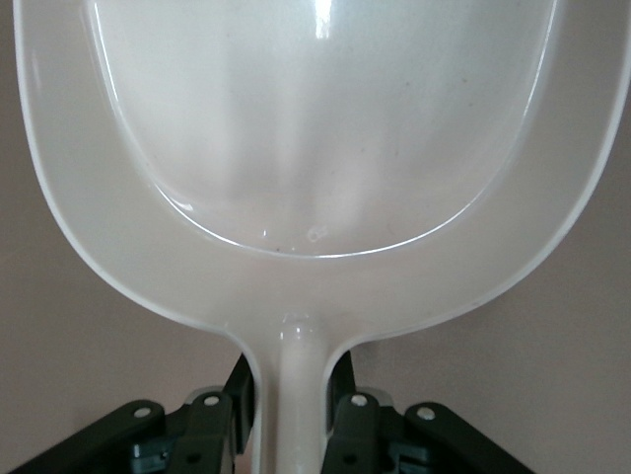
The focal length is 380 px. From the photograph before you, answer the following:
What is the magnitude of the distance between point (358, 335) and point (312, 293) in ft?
0.105

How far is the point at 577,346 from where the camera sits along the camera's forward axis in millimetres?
225

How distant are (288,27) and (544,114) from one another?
0.119 m

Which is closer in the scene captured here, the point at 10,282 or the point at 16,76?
the point at 16,76

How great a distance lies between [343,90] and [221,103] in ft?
0.194

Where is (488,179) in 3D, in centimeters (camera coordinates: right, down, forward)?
(7.9, -2.9, 17.7)

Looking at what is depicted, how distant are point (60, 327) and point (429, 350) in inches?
9.67

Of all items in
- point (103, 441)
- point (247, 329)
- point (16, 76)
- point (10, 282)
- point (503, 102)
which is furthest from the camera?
point (10, 282)

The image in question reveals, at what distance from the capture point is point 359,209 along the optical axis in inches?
7.43

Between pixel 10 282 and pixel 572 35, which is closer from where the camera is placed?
pixel 572 35

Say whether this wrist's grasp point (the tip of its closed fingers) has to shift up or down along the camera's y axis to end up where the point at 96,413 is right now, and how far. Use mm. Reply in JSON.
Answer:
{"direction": "down", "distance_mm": 63}

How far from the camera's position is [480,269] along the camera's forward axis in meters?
0.153

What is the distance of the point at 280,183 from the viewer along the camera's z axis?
0.624 ft

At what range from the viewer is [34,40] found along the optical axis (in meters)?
0.145

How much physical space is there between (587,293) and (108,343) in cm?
30.1

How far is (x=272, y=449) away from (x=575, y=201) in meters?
0.140

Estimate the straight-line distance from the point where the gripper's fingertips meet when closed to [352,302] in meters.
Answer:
0.044

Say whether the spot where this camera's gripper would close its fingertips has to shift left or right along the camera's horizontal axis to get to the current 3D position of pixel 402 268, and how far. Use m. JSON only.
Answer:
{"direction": "right", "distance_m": 0.049}

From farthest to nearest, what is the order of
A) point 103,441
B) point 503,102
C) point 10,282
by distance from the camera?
point 10,282
point 503,102
point 103,441

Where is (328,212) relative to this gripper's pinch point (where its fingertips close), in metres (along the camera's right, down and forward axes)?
(0.015, -0.076, 0.026)

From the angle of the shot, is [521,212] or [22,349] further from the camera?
[22,349]

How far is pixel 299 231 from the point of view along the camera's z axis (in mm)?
192

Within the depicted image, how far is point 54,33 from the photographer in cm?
15.3

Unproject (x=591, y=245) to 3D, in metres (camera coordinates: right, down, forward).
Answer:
(0.150, 0.002, 0.209)

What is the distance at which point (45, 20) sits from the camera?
0.489 ft

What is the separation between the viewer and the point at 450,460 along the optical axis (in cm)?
9.4

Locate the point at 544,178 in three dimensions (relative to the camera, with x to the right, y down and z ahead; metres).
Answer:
(0.093, -0.026, 0.157)
